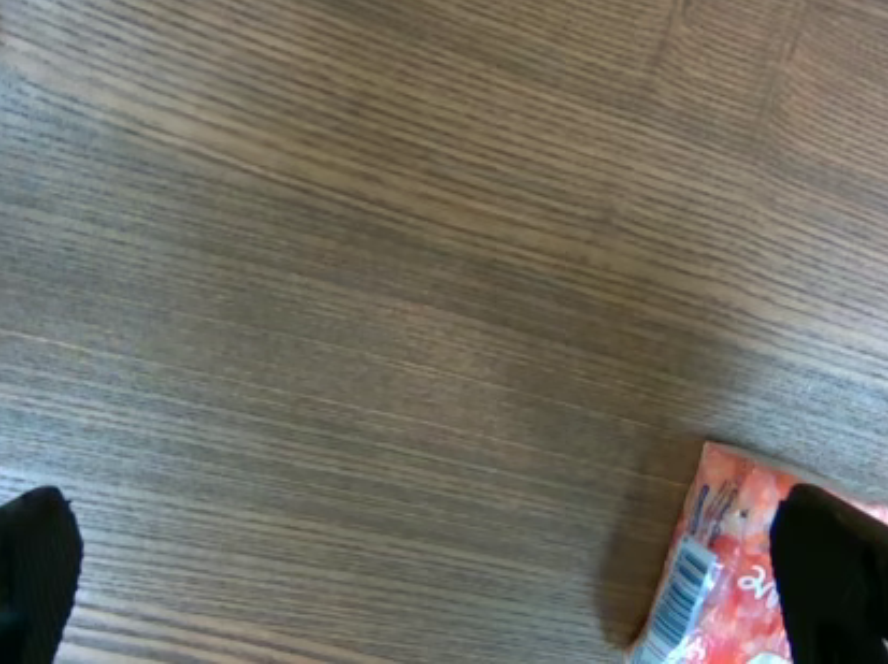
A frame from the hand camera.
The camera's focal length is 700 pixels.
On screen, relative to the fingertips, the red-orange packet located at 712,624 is lower.
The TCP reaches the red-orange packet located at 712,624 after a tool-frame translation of 80 millimetres to the right, 100 millimetres down and 61 millimetres forward.
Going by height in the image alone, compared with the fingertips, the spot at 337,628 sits lower.
